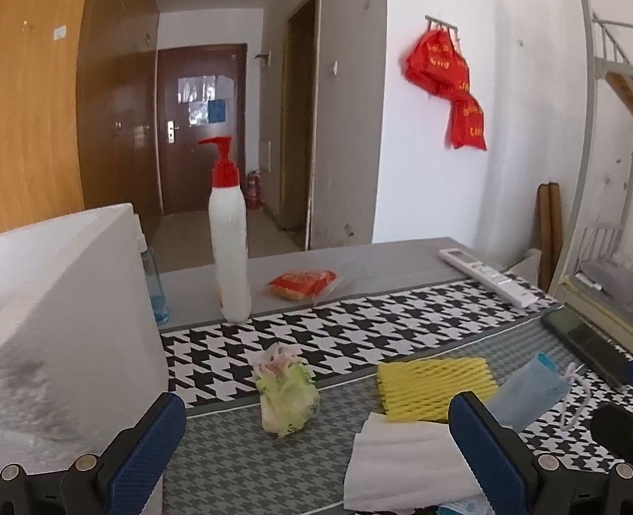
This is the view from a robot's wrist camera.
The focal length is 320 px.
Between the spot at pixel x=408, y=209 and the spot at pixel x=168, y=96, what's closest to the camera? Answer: spot at pixel x=408, y=209
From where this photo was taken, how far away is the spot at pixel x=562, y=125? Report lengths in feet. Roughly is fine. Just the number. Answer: 5
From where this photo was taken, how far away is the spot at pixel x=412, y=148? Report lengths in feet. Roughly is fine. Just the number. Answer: 4
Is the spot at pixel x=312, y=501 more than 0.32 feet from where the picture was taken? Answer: yes
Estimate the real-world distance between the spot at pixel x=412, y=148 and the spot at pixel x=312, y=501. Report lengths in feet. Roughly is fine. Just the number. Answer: 5
